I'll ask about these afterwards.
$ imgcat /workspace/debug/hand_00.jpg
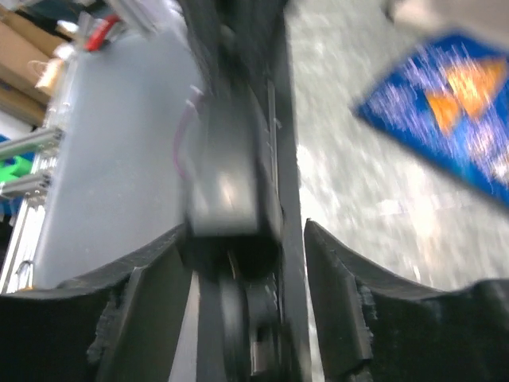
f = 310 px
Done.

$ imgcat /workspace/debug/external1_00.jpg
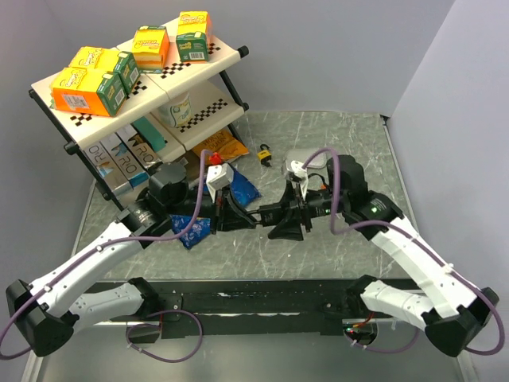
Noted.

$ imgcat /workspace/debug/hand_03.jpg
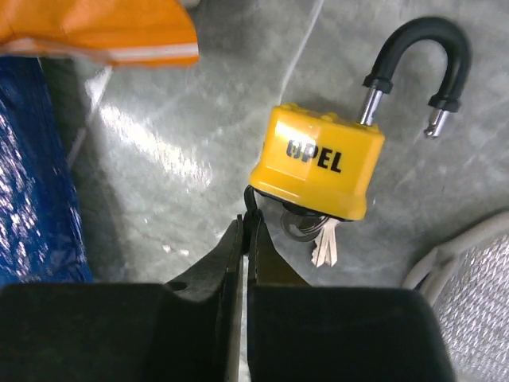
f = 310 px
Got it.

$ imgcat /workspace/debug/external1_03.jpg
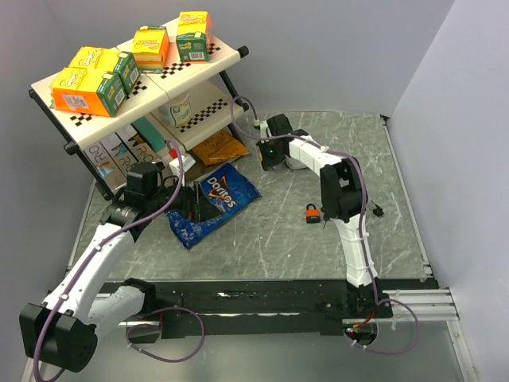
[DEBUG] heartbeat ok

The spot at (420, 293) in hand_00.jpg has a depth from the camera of 6.5cm.
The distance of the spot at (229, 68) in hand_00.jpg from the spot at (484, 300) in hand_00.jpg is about 10.8cm.
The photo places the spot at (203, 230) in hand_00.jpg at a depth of 7.2cm.
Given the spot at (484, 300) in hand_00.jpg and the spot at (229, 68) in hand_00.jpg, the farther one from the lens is the spot at (229, 68) in hand_00.jpg.
